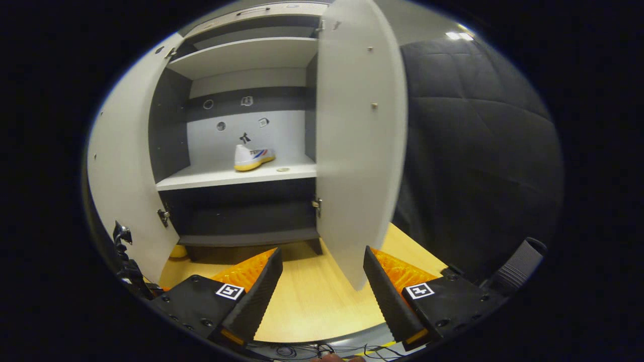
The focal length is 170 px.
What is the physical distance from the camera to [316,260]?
488mm

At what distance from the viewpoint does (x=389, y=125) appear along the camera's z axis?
135 mm

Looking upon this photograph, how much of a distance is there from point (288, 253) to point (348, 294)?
27.1 centimetres

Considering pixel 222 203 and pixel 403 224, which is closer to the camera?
pixel 222 203

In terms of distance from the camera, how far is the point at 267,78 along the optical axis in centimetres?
47.7

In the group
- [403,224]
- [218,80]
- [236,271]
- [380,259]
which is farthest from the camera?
[403,224]

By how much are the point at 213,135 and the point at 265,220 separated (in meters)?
0.438

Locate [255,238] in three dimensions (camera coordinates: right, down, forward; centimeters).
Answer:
(-18.9, 16.9, 39.9)

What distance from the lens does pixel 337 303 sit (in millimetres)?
322

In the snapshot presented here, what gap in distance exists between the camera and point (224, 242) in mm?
362

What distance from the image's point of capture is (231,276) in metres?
0.081

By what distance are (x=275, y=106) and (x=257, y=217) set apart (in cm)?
47.6

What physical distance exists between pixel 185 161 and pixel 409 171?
3.838 ft

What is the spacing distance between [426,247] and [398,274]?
1000 millimetres

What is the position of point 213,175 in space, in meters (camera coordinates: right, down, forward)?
(-0.305, -0.029, 0.371)

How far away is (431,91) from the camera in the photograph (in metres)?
0.546

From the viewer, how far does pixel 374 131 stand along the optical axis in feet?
0.528

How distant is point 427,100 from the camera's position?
1.971ft

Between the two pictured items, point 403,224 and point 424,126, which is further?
point 403,224

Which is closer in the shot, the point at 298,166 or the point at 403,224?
the point at 298,166

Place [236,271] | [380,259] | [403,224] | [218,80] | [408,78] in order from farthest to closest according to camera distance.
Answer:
[403,224]
[408,78]
[218,80]
[380,259]
[236,271]

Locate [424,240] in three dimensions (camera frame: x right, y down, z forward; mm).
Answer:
(645, 396, 811)

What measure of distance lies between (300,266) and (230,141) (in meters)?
0.584
